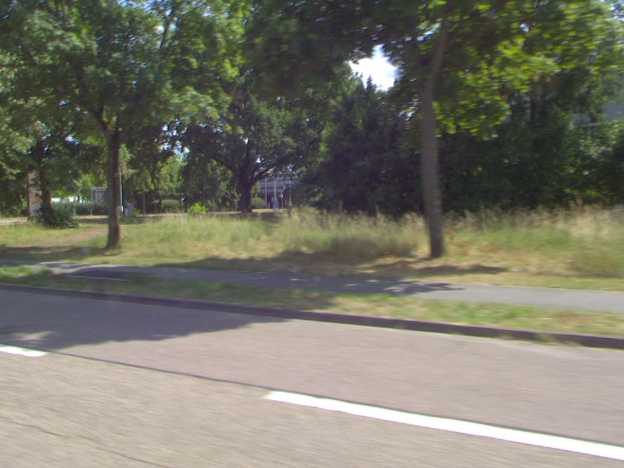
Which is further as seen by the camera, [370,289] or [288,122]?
[288,122]

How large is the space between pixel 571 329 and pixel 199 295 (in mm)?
5833

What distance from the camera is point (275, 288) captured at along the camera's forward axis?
11.2 m

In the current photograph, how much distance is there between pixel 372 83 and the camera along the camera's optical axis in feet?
106

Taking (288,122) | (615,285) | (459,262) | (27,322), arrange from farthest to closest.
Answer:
(288,122) → (459,262) → (615,285) → (27,322)

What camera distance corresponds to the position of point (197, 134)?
4359cm

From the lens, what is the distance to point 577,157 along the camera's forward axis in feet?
91.9

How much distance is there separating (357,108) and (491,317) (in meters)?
21.8

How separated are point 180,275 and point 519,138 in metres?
21.1

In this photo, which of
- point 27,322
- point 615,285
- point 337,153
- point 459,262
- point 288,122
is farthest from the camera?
point 288,122

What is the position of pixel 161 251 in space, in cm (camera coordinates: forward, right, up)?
(1773, -439, -48)

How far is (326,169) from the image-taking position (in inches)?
1275

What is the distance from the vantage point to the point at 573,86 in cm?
2963

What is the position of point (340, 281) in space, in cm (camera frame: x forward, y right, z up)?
(1195, 53, -89)

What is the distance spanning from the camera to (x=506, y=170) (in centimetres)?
2852

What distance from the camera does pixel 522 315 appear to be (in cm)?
865

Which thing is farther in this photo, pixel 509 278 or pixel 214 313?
pixel 509 278

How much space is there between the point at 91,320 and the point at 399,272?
21.7 ft

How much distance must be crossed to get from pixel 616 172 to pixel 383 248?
14.8m

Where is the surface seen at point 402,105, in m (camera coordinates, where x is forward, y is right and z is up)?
(17.13, 2.50, 3.42)

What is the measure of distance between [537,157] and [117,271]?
2068 centimetres

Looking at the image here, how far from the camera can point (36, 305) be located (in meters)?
10.2

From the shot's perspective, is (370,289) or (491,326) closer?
(491,326)
